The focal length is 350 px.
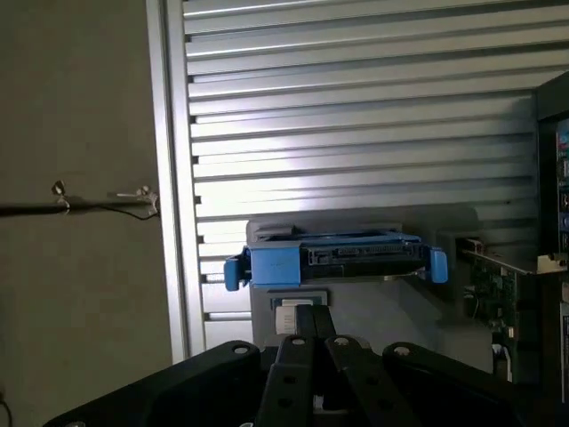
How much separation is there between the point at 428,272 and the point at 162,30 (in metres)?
0.327

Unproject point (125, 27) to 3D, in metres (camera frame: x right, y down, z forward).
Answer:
(-0.540, -0.649, 1.180)

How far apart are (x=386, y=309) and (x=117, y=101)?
46.84 inches

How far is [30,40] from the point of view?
1229 mm

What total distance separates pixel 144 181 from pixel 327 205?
3.281 ft

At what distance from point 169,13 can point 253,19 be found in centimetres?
8.4

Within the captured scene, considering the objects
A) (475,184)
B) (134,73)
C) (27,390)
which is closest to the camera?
(475,184)

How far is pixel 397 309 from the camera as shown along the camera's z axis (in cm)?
32.6

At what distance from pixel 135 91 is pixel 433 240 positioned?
116.2 centimetres

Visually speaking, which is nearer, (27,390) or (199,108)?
(199,108)

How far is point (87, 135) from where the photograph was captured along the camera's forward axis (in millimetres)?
1209

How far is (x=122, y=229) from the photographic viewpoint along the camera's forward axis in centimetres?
120.7

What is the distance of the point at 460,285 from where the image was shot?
299 mm

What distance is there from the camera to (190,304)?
1.151 feet

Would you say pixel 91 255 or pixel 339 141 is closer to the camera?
pixel 339 141

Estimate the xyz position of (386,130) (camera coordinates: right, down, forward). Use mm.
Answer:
(96, -82, 326)

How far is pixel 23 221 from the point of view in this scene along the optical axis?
1259mm

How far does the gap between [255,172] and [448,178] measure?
0.595ft

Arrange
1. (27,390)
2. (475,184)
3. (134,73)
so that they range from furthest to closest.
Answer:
1. (27,390)
2. (134,73)
3. (475,184)

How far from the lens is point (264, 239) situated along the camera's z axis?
0.279 meters

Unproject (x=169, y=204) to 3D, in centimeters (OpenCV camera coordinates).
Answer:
(-11.3, -1.3, 34.6)

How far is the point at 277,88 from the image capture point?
1.091 feet
